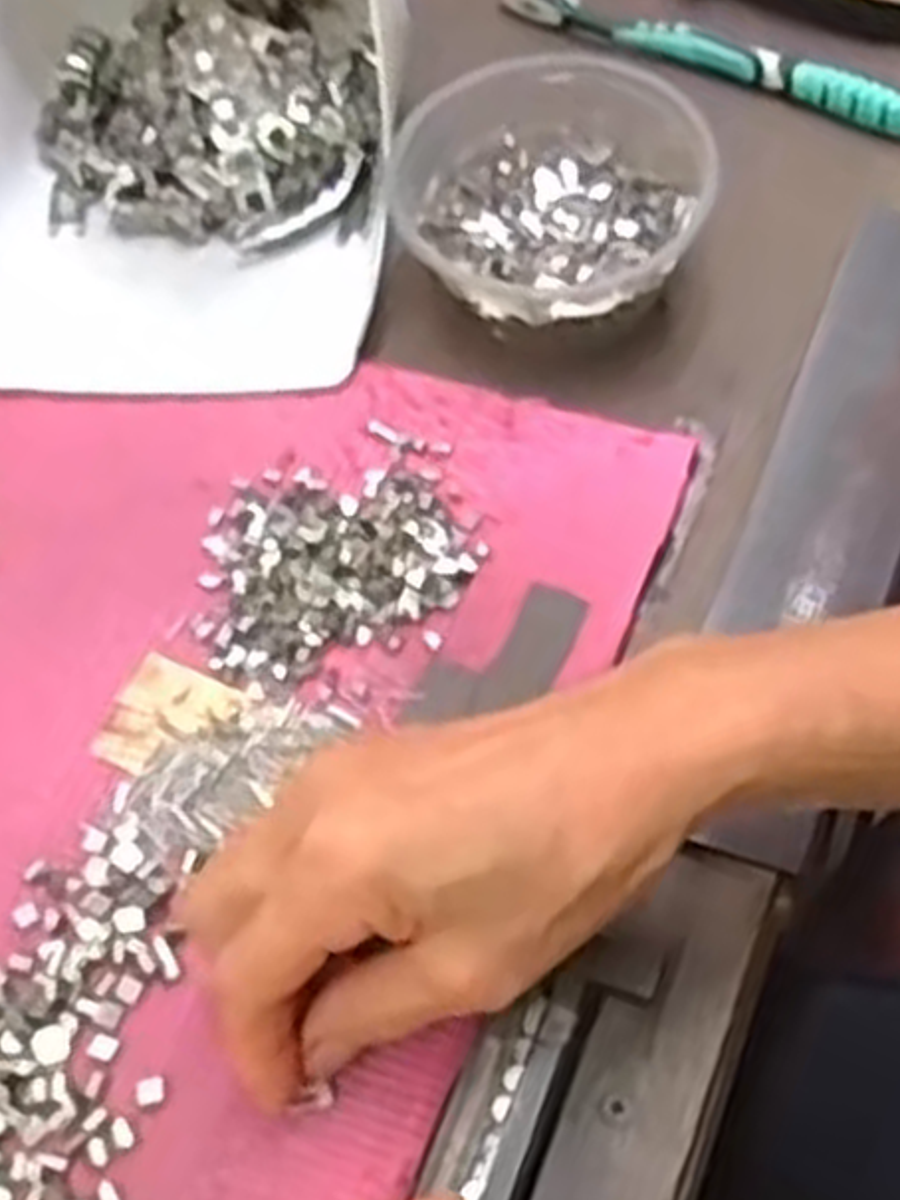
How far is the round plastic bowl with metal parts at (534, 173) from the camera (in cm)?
52.3
